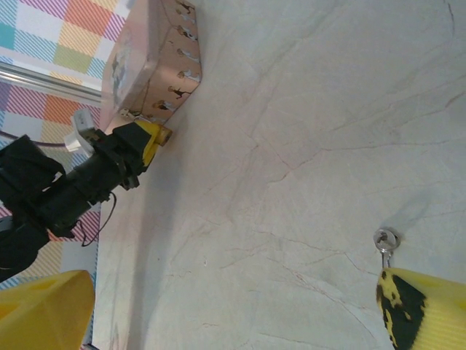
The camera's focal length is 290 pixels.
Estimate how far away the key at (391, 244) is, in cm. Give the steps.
Physical span: about 1.4 cm
Opposite edges: (378, 249), (399, 242)
Span in pixels = sqrt((399 - 378)^2 + (249 - 242)^2) = 22 px
Depth = focal length * physical span / span in pixels = 290 * 1.4 / 22 = 18.5 cm
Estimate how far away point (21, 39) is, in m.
0.72
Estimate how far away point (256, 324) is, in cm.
27.5
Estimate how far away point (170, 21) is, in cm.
42.7
